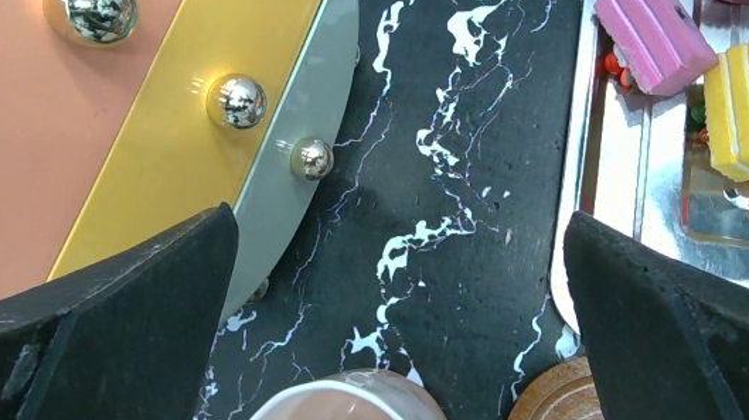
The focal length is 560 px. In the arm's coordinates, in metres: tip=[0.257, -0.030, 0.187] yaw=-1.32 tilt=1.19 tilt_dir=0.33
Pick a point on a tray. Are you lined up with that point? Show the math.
Tray: pixel (635, 176)
Going straight down, the gripper lands at: (461, 282)
Gap right in the picture ~ 0.099 m
Gap up in the picture ~ 0.055 m
Picture right, in the arm's axes = (cos(yaw), sin(yaw)) = (cos(-1.32), sin(-1.32)) = (0.248, -0.969)
Picture up, in the arm's axes = (-sin(yaw), cos(yaw)) = (0.969, 0.248)
Move = gap right * picture right + gap up * picture up = 0.099 * (0.248, -0.969) + 0.055 * (0.969, 0.248) = (0.078, -0.082) m
Goal = tip + move = (0.257, -0.030) + (0.078, -0.082) = (0.335, -0.112) m
Length of the move = sqrt(0.078**2 + (-0.082)**2) = 0.113 m
Lined up (within 0.02 m)? 0.113 >= 0.02, so no
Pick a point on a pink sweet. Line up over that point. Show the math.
Pink sweet: pixel (654, 31)
Going straight down, the gripper lands at: (461, 282)
Gap right in the picture ~ 0.110 m
Gap up in the picture ~ 0.123 m
Picture right, in the arm's axes = (cos(yaw), sin(yaw)) = (cos(-1.32), sin(-1.32)) = (0.248, -0.969)
Picture up, in the arm's axes = (-sin(yaw), cos(yaw)) = (0.969, 0.248)
Move = gap right * picture right + gap up * picture up = 0.110 * (0.248, -0.969) + 0.123 * (0.969, 0.248) = (0.146, -0.076) m
Goal = tip + move = (0.257, -0.030) + (0.146, -0.076) = (0.403, -0.106) m
Length of the move = sqrt(0.146**2 + (-0.076)**2) = 0.165 m
Already lined up (within 0.02 m)? 0.165 >= 0.02, so no
